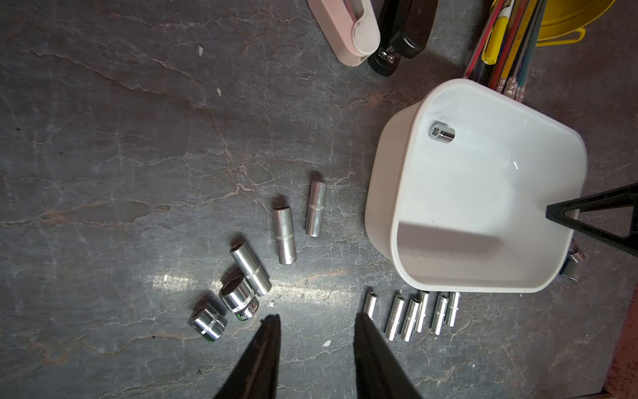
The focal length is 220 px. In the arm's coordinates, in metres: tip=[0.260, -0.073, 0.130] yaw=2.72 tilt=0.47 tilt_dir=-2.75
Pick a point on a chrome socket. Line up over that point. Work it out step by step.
Chrome socket: at (249, 265)
Spot straight below the gripper: (274, 241)
Error right in the image ≈ -0.023 m
Error up in the image ≈ -0.017 m
Image right, in the arm's axes = (cos(yaw), sin(yaw)) = (cos(2.72), sin(2.72)) = (-0.912, 0.409)
Image up, in the arm's axes = (-sin(yaw), cos(yaw)) = (-0.409, -0.912)
Move = error right * image right + error up * image up = -0.023 * (-0.912, 0.409) + (-0.017) * (-0.409, -0.912) = (0.028, 0.006) m
New position = tip + move = (0.260, -0.073) + (0.028, 0.006) = (0.288, -0.067) m
Distance to move = sqrt(0.028^2 + 0.006^2) = 0.029 m
Lined up to begin with (within 0.02 m)? 0.029 >= 0.02, so no
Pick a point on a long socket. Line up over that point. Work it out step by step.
Long socket: at (282, 215)
Spot straight below the gripper: (274, 241)
Error right in the image ≈ 0.006 m
Error up in the image ≈ 0.023 m
Image right, in the arm's axes = (cos(yaw), sin(yaw)) = (cos(2.72), sin(2.72)) = (-0.912, 0.409)
Image up, in the arm's axes = (-sin(yaw), cos(yaw)) = (-0.409, -0.912)
Move = error right * image right + error up * image up = 0.006 * (-0.912, 0.409) + 0.023 * (-0.409, -0.912) = (-0.015, -0.019) m
New position = tip + move = (0.260, -0.073) + (-0.015, -0.019) = (0.245, -0.092) m
Distance to move = sqrt((-0.015)^2 + (-0.019)^2) = 0.024 m
Lined up to begin with (within 0.02 m)? 0.024 >= 0.02, so no
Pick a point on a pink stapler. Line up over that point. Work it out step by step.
Pink stapler: at (346, 18)
Spot straight below the gripper: (274, 241)
Error right in the image ≈ 0.059 m
Error up in the image ≈ 0.173 m
Image right, in the arm's axes = (cos(yaw), sin(yaw)) = (cos(2.72), sin(2.72)) = (-0.912, 0.409)
Image up, in the arm's axes = (-sin(yaw), cos(yaw)) = (-0.409, -0.912)
Move = error right * image right + error up * image up = 0.059 * (-0.912, 0.409) + 0.173 * (-0.409, -0.912) = (-0.125, -0.134) m
New position = tip + move = (0.260, -0.073) + (-0.125, -0.134) = (0.135, -0.207) m
Distance to move = sqrt((-0.125)^2 + (-0.134)^2) = 0.183 m
Lined up to begin with (within 0.02 m)? 0.183 >= 0.02, so no
